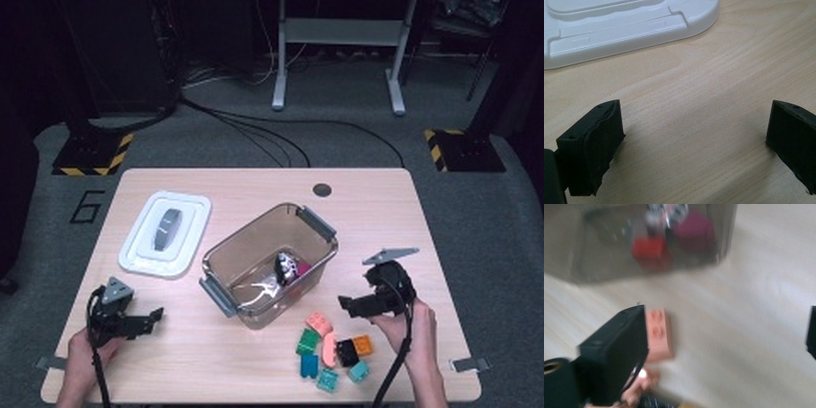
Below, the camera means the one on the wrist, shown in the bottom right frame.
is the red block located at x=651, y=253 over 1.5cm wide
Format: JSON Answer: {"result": true}
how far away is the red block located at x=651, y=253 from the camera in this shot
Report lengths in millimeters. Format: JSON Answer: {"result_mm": 188}
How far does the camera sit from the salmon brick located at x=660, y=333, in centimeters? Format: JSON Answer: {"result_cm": 17.4}
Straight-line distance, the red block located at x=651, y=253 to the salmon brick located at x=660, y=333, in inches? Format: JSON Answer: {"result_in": 3.1}
